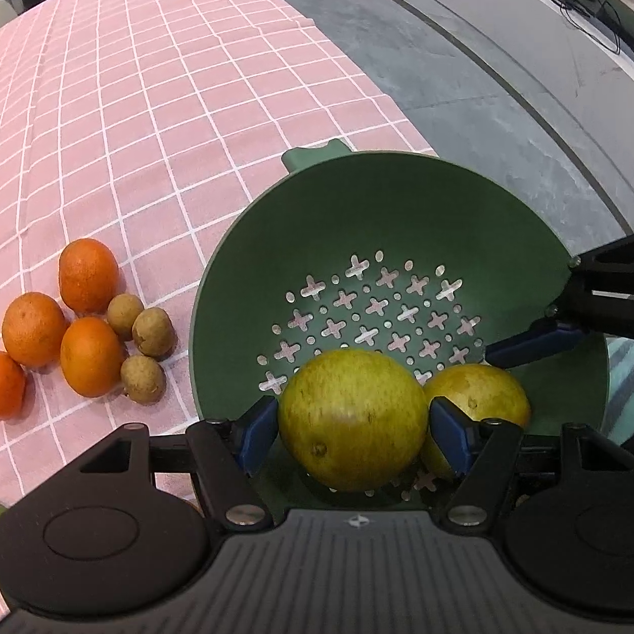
<question>What's the yellow-green pear at (351, 418)'s width?</question>
<answer>5.7 cm</answer>
<question>distance camera the yellow-green pear at (351, 418)</question>
<answer>13.1 cm</answer>
